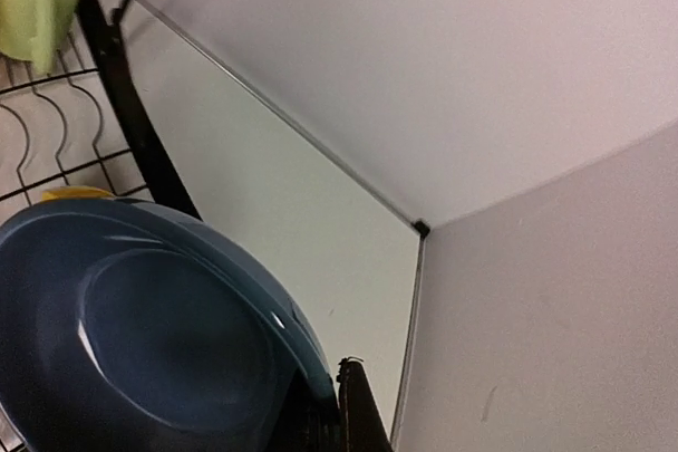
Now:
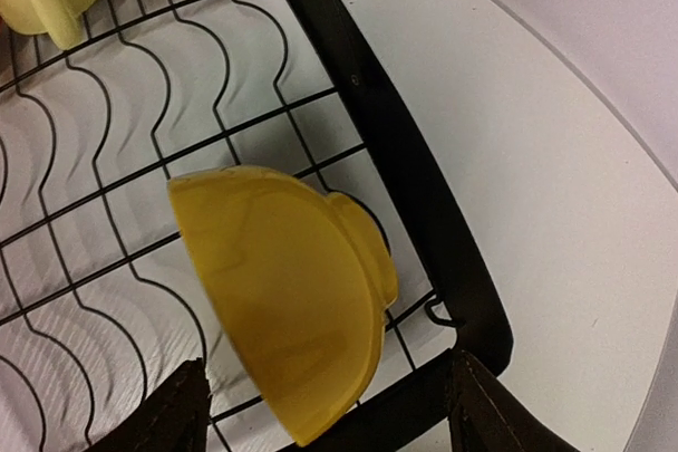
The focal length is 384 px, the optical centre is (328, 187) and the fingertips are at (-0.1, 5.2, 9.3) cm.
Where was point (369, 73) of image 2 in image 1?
[149, 139]
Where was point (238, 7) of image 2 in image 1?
[72, 89]
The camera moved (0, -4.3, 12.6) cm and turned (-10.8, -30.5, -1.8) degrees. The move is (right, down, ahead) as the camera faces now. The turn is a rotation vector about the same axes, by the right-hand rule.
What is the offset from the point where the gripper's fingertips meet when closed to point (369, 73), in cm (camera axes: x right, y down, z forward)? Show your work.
Match in image 1: (149, 139)
Lens distortion: too large to triangulate
Estimated depth ≈ 17.2 cm
Right of the camera ≈ 1.9 cm
Down from the camera ≈ -5.3 cm
From the fingertips = (right, down, depth) - fingertips = (1.9, -5.3, 17.2) - (-0.1, 5.2, 9.3) = (2.0, -10.5, 7.9) cm
Would the fingertips close on that exact spot? no
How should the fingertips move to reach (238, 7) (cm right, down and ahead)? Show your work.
Match in image 1: (72, 89)
Lens distortion: too large to triangulate
Estimated depth ≈ 21.3 cm
Right of the camera ≈ -5.5 cm
Down from the camera ≈ -11.0 cm
From the fingertips = (right, down, depth) - fingertips = (-5.5, -11.0, 21.3) - (-0.1, 5.2, 9.3) = (-5.4, -16.2, 12.0) cm
Would the fingertips close on that exact spot? no
